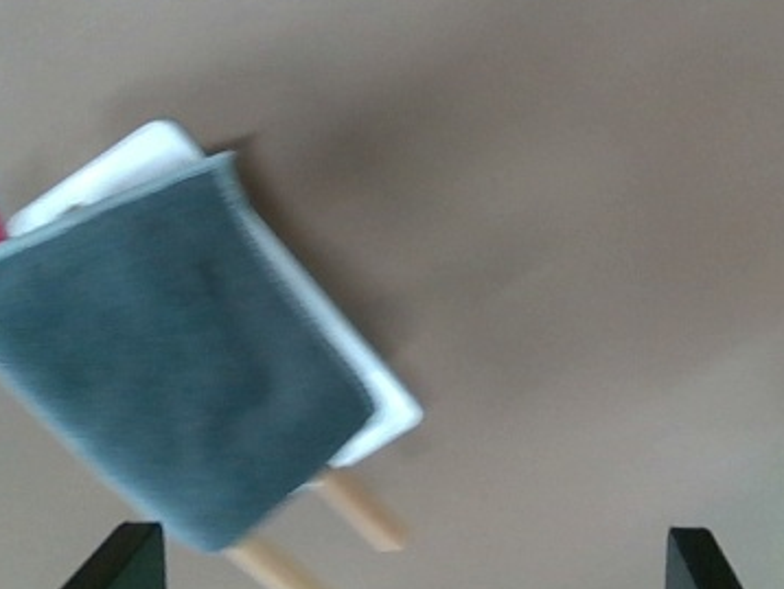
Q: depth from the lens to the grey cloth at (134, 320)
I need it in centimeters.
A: Depth: 35.8 cm.
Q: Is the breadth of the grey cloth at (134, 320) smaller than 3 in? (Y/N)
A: N
